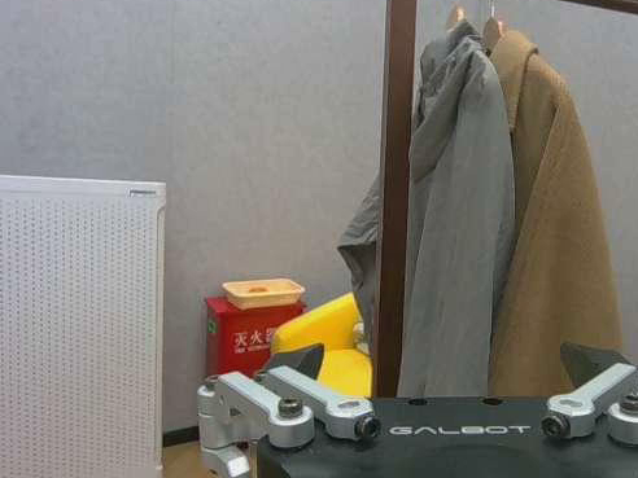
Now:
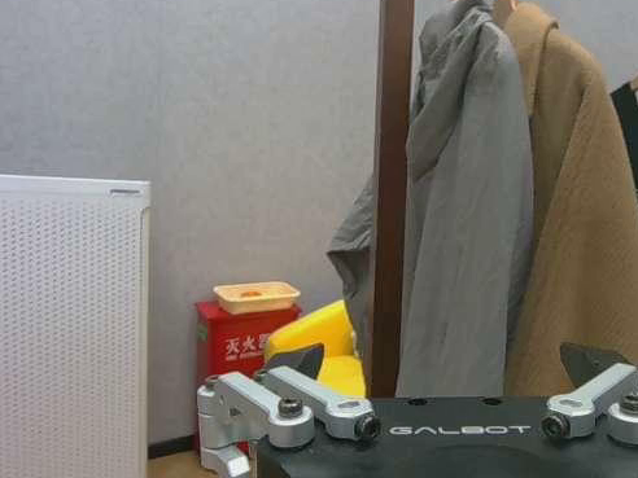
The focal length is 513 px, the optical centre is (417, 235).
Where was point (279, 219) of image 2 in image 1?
[285, 219]
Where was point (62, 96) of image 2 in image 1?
[81, 102]
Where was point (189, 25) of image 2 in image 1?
[200, 34]
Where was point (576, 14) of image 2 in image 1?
[569, 23]
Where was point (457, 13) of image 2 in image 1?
[452, 41]
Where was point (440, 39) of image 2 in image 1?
[437, 62]
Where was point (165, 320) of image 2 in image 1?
[176, 315]
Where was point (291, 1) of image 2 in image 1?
[296, 11]
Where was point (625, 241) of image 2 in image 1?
[590, 233]
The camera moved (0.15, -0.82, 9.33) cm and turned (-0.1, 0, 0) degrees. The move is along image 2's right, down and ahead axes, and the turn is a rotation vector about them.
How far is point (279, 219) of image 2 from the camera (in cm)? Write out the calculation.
Match in image 1: (285, 219)
Lens distortion: small
Without the rotation = (285, 219) rotated by (0.1, 0, 0) degrees = (285, 218)
Parallax in x = 285 - 279 = 6 px, too small to triangulate
Depth by eye ≈ 213.8 cm
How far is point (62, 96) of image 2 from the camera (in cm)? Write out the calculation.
Match in image 1: (81, 102)
Lens distortion: small
Without the rotation = (81, 102) rotated by (0.1, 0, 0) degrees = (81, 101)
Parallax in x = 81 - 62 = 19 px
Pixels from centre = 81 - 417 = -336 px
Depth = (focal length × move right - pixels from centre × move ahead) / parallax = (513 × 0.15 - (-336) × 9.33) / 19 = (76.95 - (-3134.88)) / 19 = 3211.83 / 19 = 169.0 cm
